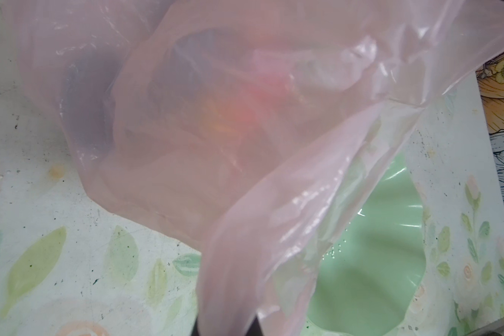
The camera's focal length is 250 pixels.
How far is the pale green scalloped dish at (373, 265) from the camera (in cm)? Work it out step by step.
Real size ≈ 19.6 cm
Edges: (343, 332), (412, 182)
Apparent size = √((412 - 343)² + (332 - 182)²) = 165 px
Depth = focal length × real size / apparent size = 250 × 19.6 / 165 = 29.7 cm
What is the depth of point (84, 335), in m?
0.212
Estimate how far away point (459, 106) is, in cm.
55.7
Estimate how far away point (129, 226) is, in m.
0.241
